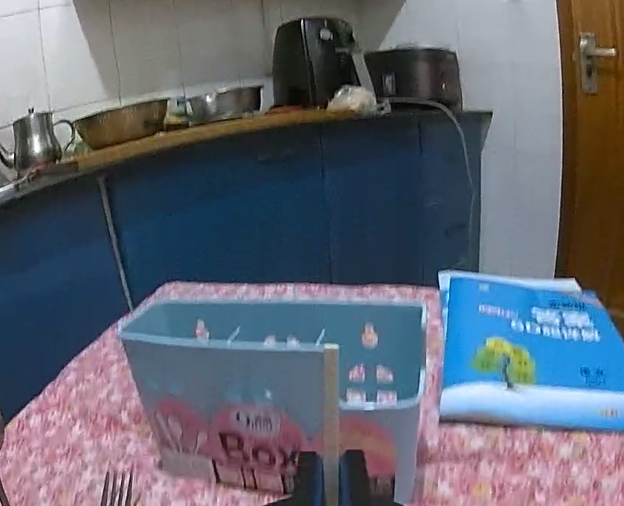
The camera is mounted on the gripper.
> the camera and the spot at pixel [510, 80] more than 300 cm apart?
No
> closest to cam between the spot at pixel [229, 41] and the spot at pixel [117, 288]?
The spot at pixel [117, 288]
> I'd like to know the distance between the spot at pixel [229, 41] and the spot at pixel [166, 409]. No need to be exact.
~131 cm
